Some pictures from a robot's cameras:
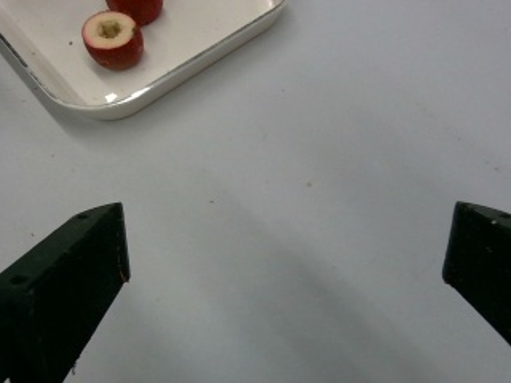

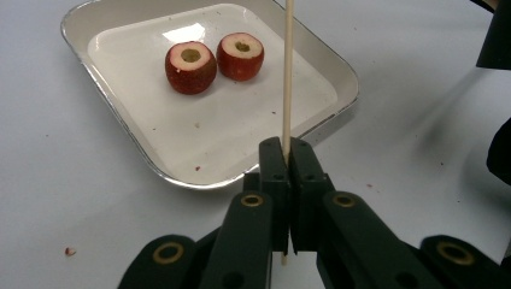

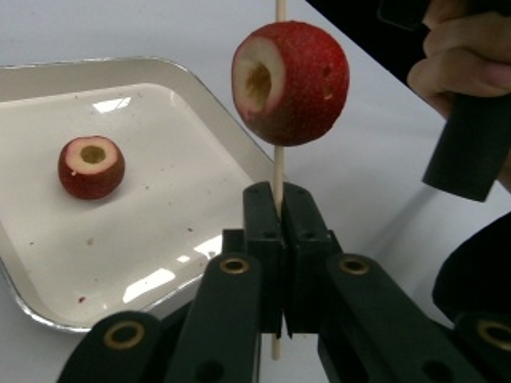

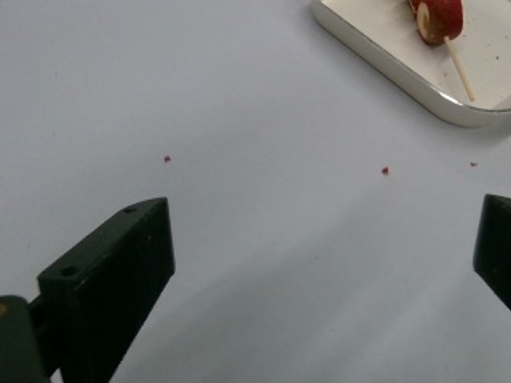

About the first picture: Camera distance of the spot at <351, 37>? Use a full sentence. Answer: The depth of the spot at <351, 37> is 20.7 cm.
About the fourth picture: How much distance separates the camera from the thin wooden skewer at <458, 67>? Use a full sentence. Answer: The thin wooden skewer at <458, 67> is at a depth of 19.2 cm.
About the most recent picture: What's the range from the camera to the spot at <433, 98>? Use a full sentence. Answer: From the lens, the spot at <433, 98> is about 16.6 cm away.
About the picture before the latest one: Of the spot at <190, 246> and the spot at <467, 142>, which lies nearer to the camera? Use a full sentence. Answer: From the camera's viewpoint, the closer of the spot at <190, 246> and the spot at <467, 142> is the spot at <467, 142>.
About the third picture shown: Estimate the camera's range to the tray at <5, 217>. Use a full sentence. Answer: The camera is separated from the tray at <5, 217> by 14.6 cm.
